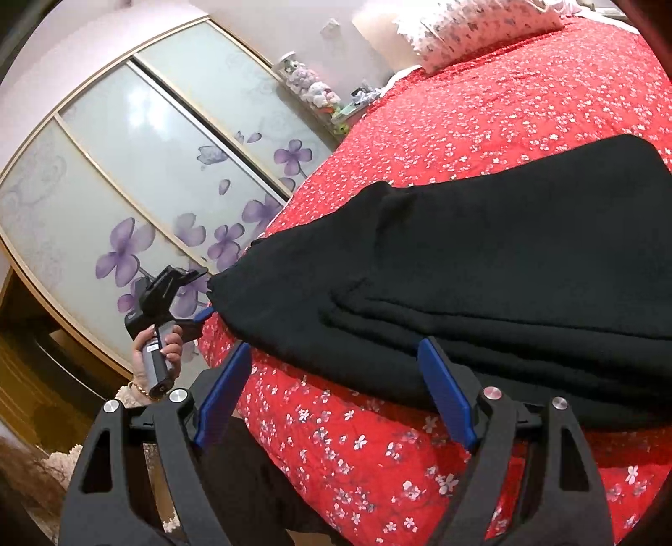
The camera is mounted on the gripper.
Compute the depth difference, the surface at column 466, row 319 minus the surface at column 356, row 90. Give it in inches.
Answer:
-58.6 inches
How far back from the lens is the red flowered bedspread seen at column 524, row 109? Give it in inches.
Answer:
9.8 inches
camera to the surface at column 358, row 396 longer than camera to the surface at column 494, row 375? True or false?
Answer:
true
